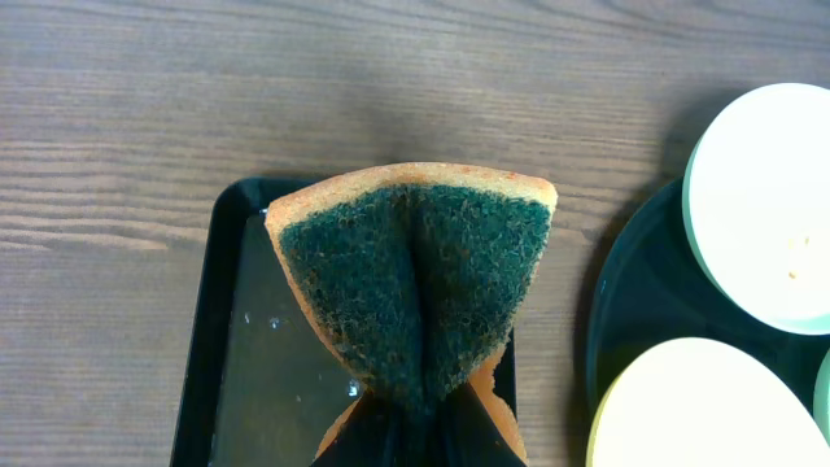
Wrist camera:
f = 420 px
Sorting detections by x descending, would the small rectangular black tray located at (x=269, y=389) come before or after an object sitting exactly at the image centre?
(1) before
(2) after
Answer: (2) after
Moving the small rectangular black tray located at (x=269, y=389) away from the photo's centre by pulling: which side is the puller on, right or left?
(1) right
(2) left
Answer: (2) left
